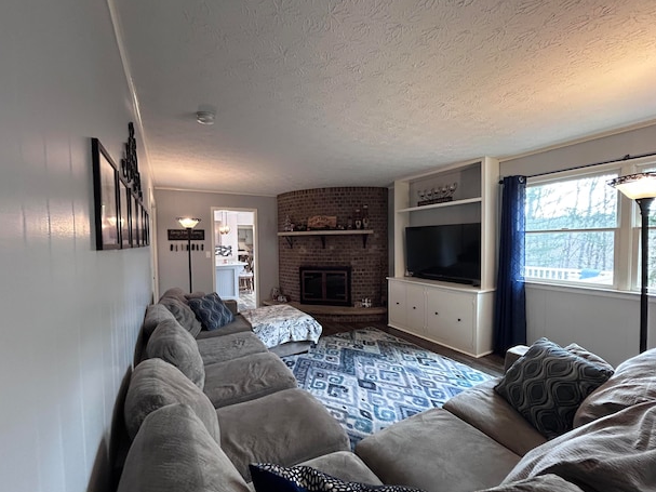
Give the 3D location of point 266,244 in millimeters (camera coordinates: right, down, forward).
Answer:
(-1280, -19, 6290)

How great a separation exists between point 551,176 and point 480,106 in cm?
167

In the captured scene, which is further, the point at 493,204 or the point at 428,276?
the point at 428,276

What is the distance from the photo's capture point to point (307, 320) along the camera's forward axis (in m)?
3.68

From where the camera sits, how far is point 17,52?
497 mm

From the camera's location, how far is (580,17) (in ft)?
4.59

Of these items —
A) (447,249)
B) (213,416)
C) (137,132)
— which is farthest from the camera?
(447,249)

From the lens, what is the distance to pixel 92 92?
39.0 inches

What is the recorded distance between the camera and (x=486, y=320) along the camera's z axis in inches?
146

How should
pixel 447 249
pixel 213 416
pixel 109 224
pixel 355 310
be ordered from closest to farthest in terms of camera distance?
1. pixel 109 224
2. pixel 213 416
3. pixel 447 249
4. pixel 355 310

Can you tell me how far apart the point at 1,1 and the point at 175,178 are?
464cm

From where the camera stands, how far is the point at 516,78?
1.90 meters

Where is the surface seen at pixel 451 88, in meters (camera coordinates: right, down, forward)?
(0.81, -1.03, 2.01)

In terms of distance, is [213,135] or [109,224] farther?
[213,135]

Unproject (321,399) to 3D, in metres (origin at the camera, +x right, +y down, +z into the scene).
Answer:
(-0.06, 1.34, 2.63)

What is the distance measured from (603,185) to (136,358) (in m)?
4.30

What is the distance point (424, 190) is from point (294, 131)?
8.95ft

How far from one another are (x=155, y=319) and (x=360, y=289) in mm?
3766

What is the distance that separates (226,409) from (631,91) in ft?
10.9

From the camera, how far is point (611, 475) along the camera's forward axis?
2.15ft

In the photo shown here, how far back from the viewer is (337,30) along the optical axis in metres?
1.45

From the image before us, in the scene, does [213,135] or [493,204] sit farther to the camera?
[493,204]

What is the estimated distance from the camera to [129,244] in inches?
61.8
